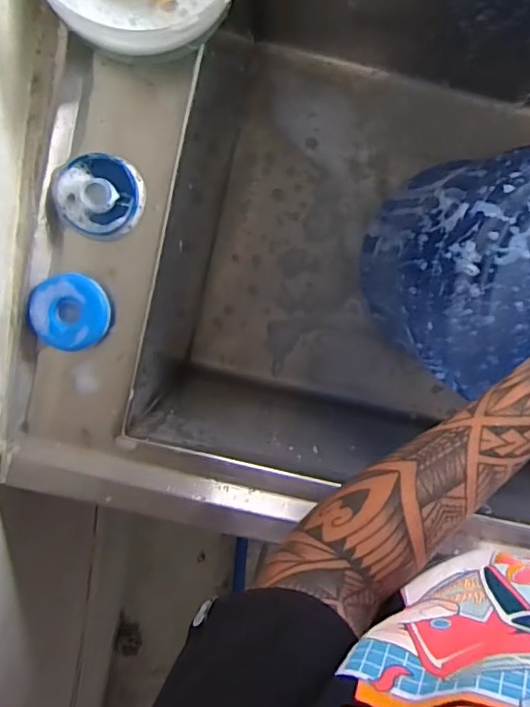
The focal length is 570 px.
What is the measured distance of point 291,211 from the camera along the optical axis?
77.7 cm

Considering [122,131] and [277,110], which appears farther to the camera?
[277,110]

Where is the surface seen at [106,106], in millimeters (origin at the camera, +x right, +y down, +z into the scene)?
(-116, -181, 414)

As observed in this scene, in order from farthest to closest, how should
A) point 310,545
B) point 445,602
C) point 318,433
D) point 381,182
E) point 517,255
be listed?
point 318,433, point 381,182, point 517,255, point 310,545, point 445,602

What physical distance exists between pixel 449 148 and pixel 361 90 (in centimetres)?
14.0

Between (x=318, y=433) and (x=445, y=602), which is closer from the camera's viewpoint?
(x=445, y=602)

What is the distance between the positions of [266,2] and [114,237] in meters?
0.43

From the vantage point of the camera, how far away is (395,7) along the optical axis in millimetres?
614

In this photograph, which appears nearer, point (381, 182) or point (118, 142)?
point (118, 142)

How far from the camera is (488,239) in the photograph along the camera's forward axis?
429 mm

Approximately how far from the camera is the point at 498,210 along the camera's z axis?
0.43m

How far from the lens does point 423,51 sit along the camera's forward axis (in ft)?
2.23

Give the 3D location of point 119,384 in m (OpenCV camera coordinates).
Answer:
(-0.110, 0.023, 0.430)

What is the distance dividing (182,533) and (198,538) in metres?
0.04

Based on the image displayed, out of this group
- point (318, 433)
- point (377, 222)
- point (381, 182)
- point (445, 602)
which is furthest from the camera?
point (318, 433)

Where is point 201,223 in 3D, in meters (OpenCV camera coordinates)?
(-0.083, -0.169, 0.736)

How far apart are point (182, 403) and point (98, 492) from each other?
0.33m

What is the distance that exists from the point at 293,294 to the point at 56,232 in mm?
422

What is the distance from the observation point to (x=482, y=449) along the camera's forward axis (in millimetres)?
366

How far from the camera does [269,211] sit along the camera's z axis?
776mm

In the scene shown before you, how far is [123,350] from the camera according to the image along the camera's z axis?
1.401 feet

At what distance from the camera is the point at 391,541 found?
35.5 centimetres

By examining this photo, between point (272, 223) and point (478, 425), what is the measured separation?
0.48m
